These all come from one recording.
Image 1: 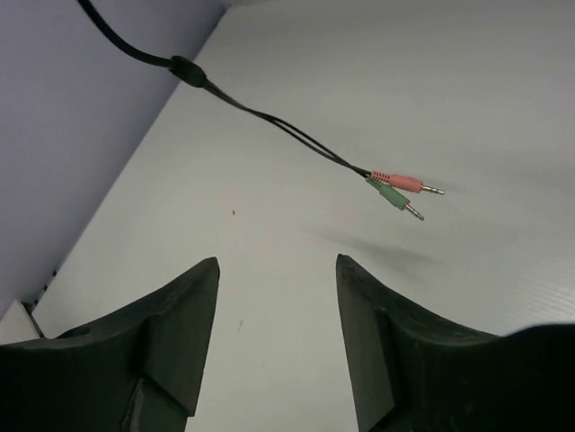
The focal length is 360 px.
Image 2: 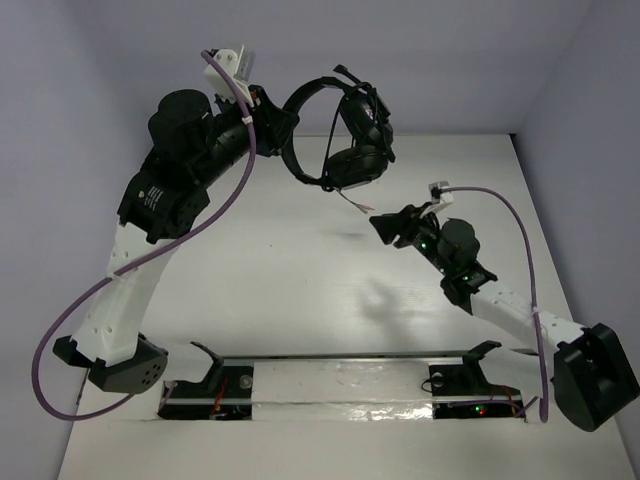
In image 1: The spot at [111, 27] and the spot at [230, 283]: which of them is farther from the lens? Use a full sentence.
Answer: Of the pair the spot at [111, 27] and the spot at [230, 283], the one farther out is the spot at [111, 27].
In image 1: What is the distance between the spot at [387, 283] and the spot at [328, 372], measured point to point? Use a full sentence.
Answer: Between the spot at [387, 283] and the spot at [328, 372], the distance is 89 mm.
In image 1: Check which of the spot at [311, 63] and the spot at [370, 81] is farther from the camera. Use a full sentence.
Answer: Checking the spot at [311, 63] against the spot at [370, 81], the farther from the camera turns out to be the spot at [311, 63].
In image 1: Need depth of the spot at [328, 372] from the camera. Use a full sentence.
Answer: The spot at [328, 372] has a depth from the camera of 295 mm.
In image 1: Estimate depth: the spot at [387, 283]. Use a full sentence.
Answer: The spot at [387, 283] lies at roughly 302 mm from the camera.
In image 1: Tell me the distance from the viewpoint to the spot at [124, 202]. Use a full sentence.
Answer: Relative to the camera, the spot at [124, 202] sits at a depth of 606 mm.
